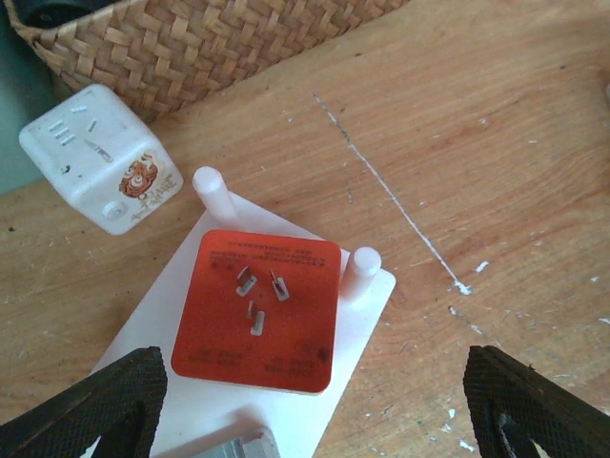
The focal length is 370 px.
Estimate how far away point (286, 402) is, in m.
0.187
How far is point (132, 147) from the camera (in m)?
0.194
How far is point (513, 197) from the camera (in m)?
0.245
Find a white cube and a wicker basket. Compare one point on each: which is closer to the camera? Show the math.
White cube: at (98, 155), depth: about 19.1 cm
Wicker basket: at (162, 52), depth: about 22.1 cm
Depths: 19.1 < 22.1
Closer: white cube
